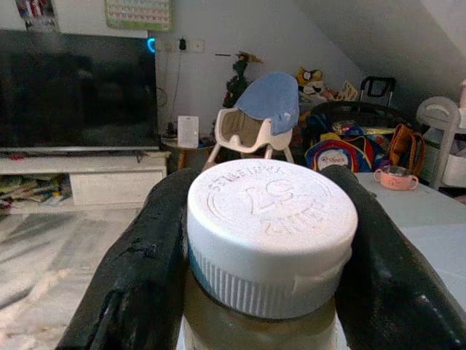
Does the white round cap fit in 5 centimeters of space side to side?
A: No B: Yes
B: Yes

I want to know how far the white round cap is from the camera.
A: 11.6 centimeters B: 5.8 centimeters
B: 5.8 centimeters

